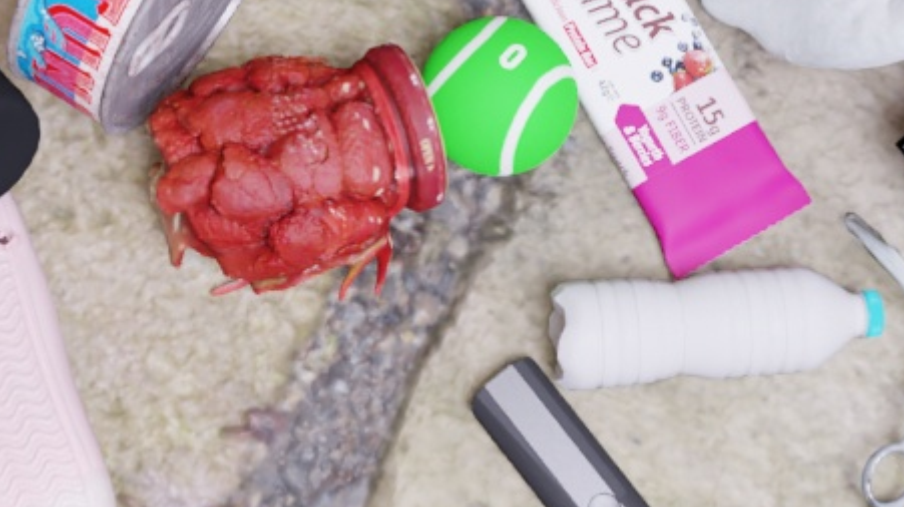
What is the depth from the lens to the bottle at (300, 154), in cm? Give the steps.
Edges: (153, 178), (446, 178)
Actual size parallel to the image plane ≈ 11.6 cm
Size in the image = 446 - 153 = 293 px
Focal length ≈ 1840 px
Depth = focal length × actual size / size in the image = 1840 × 11.6 / 293 = 72.8 cm
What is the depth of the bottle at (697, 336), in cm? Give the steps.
Edges: (548, 338), (883, 315)
Actual size parallel to the image plane ≈ 13.8 cm
Size in the image = √((883 - 548)² + (338 - 315)²) = 336 px
Depth = focal length × actual size / size in the image = 1840 × 13.8 / 336 = 75.6 cm
